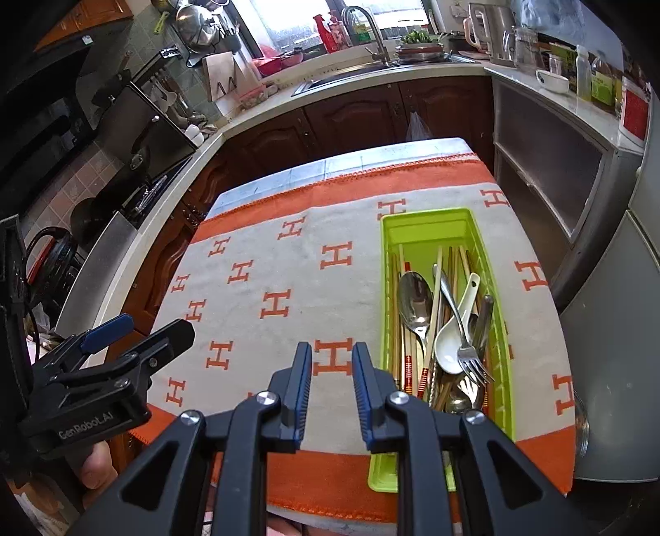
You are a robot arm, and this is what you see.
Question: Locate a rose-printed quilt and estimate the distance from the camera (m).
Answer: no rose-printed quilt in this image

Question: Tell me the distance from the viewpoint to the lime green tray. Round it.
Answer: ~0.31 meters

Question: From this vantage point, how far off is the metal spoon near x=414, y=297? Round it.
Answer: ~0.25 meters

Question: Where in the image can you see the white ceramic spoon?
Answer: x=451, y=346

